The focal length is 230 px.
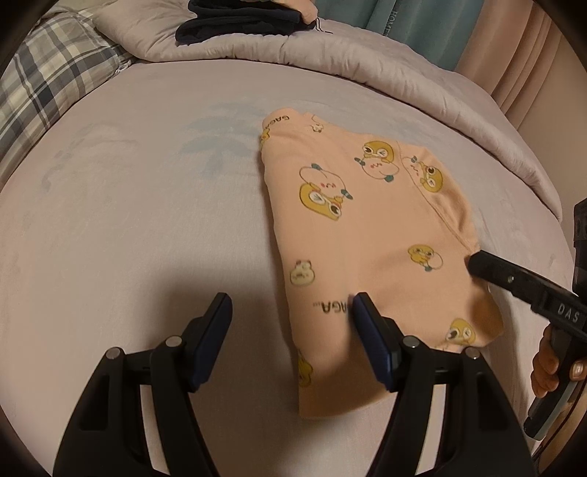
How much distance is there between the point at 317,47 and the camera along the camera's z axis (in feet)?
0.803

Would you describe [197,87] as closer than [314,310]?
No

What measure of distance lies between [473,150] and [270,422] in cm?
43.4

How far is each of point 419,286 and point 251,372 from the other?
9.1cm

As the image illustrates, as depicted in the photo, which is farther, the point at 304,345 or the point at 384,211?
the point at 384,211

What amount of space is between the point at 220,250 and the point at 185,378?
0.068 m

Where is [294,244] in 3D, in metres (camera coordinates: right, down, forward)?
(0.002, 0.002, 0.100)

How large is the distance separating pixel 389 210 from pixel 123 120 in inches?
9.67

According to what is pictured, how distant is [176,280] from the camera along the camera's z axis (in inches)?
4.00

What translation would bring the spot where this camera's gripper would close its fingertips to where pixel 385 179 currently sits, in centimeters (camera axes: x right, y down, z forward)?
(6.2, -7.4, 0.5)

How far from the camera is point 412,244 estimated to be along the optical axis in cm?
11.4

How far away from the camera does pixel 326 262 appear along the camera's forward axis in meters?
0.096

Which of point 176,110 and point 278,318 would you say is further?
point 176,110

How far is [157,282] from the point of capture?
0.099 m

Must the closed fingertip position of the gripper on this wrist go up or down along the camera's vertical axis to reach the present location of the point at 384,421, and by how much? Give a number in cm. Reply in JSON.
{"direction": "down", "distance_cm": 5.7}

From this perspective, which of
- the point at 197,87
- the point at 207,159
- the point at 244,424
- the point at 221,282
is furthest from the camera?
the point at 197,87

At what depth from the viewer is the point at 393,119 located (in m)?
0.231

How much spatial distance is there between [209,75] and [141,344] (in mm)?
292

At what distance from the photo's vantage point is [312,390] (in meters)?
0.079

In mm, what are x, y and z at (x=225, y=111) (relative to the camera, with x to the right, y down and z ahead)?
(-59, -118, 177)

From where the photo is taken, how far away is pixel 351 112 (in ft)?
0.706

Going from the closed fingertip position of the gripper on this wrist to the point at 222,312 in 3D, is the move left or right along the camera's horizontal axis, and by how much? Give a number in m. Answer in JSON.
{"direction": "left", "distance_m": 0.028}

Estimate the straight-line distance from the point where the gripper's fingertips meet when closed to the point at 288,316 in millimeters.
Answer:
27

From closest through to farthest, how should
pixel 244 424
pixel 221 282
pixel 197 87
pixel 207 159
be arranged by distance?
pixel 244 424, pixel 221 282, pixel 207 159, pixel 197 87

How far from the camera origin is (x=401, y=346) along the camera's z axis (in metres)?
0.066

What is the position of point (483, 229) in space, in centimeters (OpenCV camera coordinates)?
(18.8, -1.1, 16.2)
